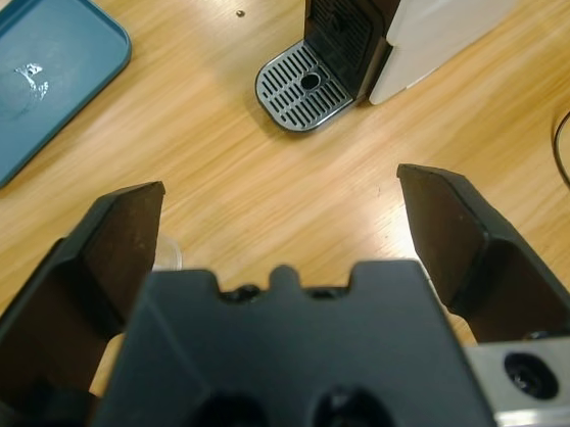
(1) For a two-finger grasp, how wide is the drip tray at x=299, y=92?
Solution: roughly 73 mm
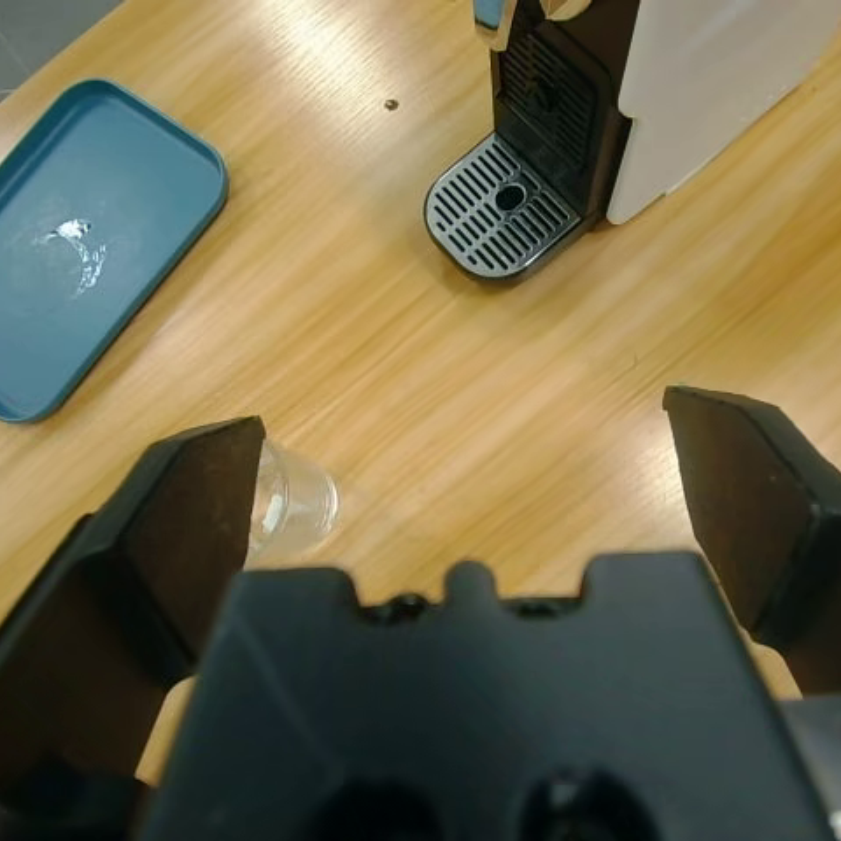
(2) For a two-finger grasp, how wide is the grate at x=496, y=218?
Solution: roughly 82 mm
